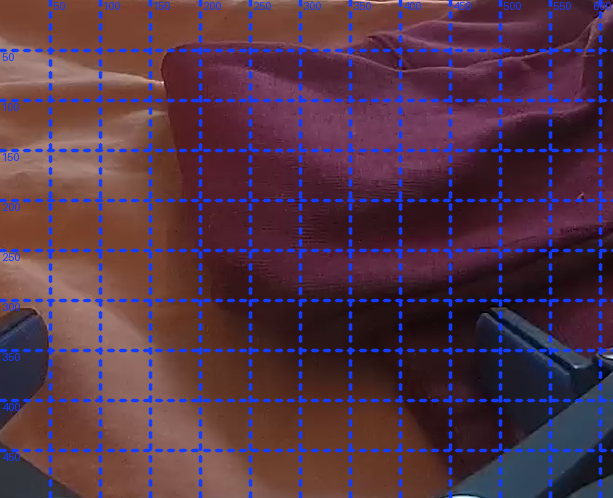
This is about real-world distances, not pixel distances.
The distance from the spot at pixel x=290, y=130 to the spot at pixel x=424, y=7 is 159 mm.
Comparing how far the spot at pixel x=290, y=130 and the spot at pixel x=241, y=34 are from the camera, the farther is the spot at pixel x=241, y=34.
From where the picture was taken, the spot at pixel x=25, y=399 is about 129 mm away.
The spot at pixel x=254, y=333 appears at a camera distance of 176 mm.
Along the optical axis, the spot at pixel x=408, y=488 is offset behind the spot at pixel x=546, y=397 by 24 mm.
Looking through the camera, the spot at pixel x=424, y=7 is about 330 mm away.
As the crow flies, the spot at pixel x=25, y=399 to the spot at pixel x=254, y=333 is 63 mm.
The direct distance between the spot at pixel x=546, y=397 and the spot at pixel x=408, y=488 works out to 39 mm.
